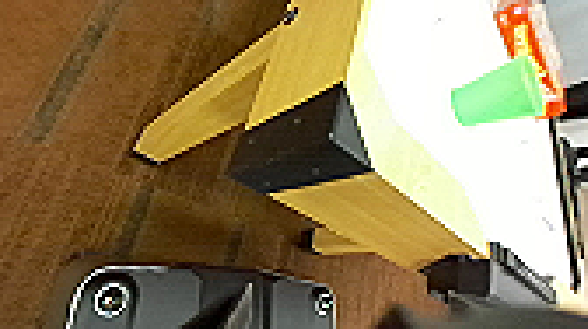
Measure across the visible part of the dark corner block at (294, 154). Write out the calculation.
Real size ~ 6.3 cm
Edge pixels: (281, 117), (304, 183)
Size in the image = sqrt((304 - 281)**2 + (183 - 117)**2) = 70 px
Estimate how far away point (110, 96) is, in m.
0.88
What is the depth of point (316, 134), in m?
0.24
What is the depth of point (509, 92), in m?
0.36
